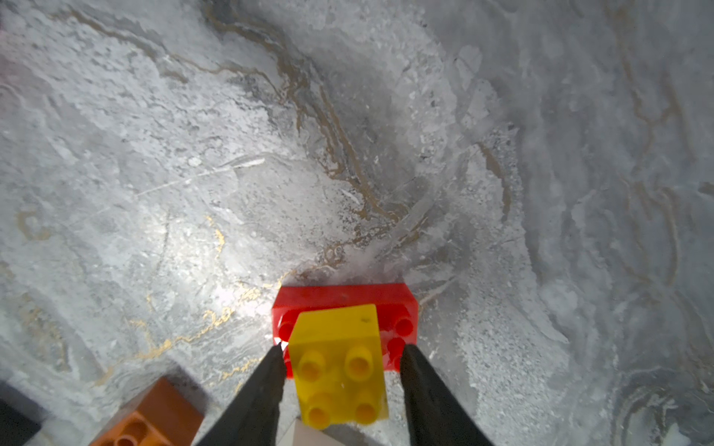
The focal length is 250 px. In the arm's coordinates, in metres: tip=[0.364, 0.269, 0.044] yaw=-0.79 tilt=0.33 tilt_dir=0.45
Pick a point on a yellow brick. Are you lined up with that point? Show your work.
Yellow brick: at (335, 346)
Where the gripper would land: (347, 360)
Offset right in the picture ≈ -0.005 m
Offset up in the picture ≈ 0.012 m
Picture right, in the arm's axes = (cos(yaw), sin(yaw)) = (cos(-0.79), sin(-0.79)) = (0.704, -0.710)
Picture up, in the arm's axes = (-sin(yaw), cos(yaw)) = (0.710, 0.704)
Move = offset right · picture right + offset up · picture up = -0.005 · (0.704, -0.710) + 0.012 · (0.710, 0.704) = (0.005, 0.012) m
Goal = tip + move = (0.364, 0.269) + (0.005, 0.012) = (0.369, 0.281) m
Distance to move = √(0.005² + 0.012²) = 0.013 m
Lined up (within 0.02 m)? 0.013 < 0.02, so yes
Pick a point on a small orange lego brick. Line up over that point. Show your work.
Small orange lego brick: at (160, 420)
Where the gripper would land: (347, 360)
Offset right in the picture ≈ -0.083 m
Offset up in the picture ≈ -0.040 m
Picture right, in the arm's axes = (cos(yaw), sin(yaw)) = (cos(-0.79), sin(-0.79)) = (0.704, -0.710)
Picture up, in the arm's axes = (-sin(yaw), cos(yaw)) = (0.710, 0.704)
Move = offset right · picture right + offset up · picture up = -0.083 · (0.704, -0.710) + (-0.040) · (0.710, 0.704) = (-0.087, 0.031) m
Goal = tip + move = (0.364, 0.269) + (-0.087, 0.031) = (0.277, 0.300) m
Distance to move = √((-0.087)² + 0.031²) = 0.092 m
Already lined up (within 0.02 m)? 0.092 ≥ 0.02, so no
